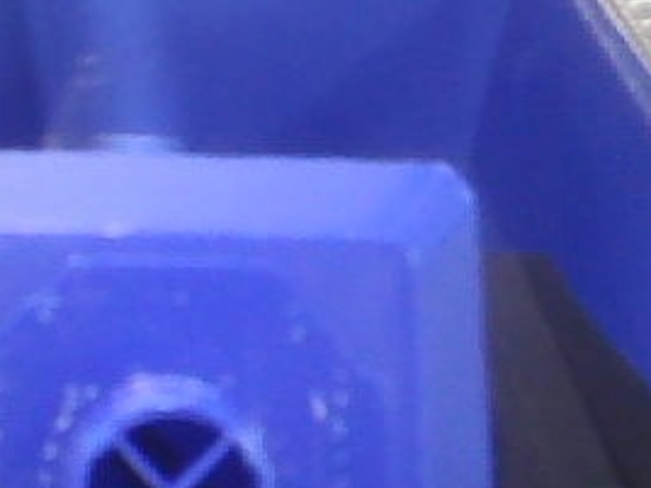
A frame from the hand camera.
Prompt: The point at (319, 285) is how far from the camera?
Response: The depth is 8.1 cm.

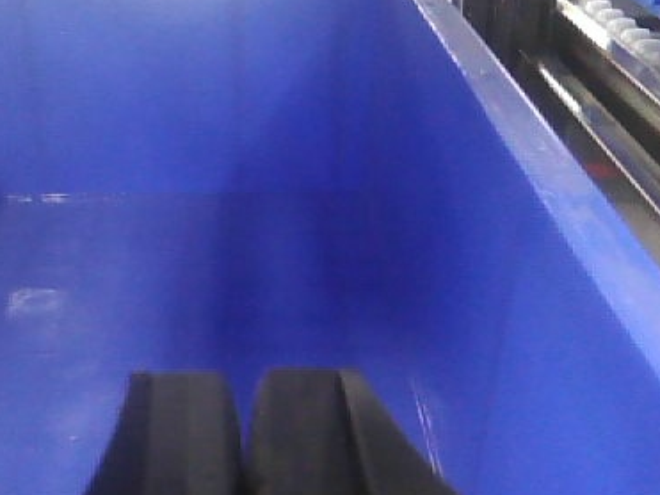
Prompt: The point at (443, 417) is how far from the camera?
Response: The depth is 38.1 cm.

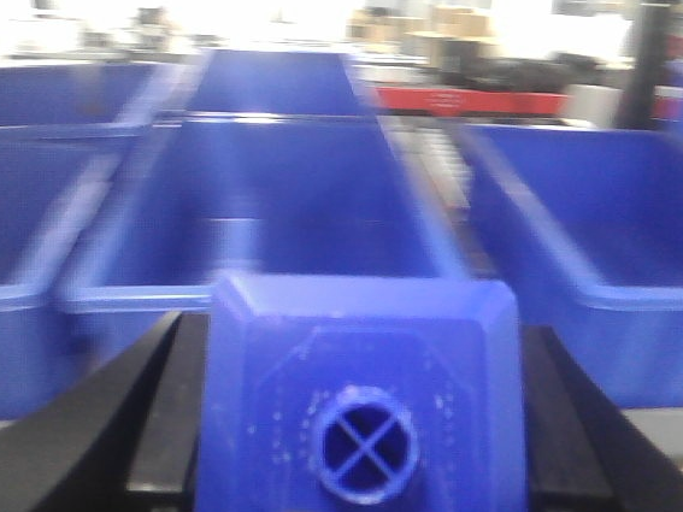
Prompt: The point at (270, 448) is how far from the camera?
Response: The depth is 8.0 cm.

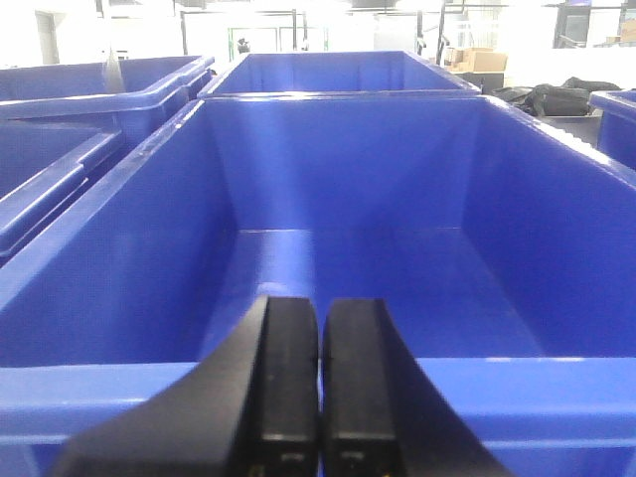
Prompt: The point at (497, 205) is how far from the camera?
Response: The depth is 50.8 cm.

